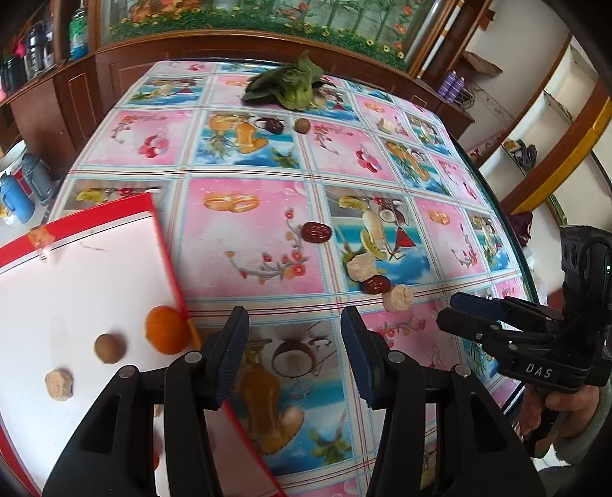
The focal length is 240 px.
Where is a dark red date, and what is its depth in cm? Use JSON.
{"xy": [313, 232], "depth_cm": 21.2}
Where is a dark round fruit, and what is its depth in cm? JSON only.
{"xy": [379, 283], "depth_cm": 20.0}
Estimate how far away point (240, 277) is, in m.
0.187
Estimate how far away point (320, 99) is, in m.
0.387
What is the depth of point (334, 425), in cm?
14.5
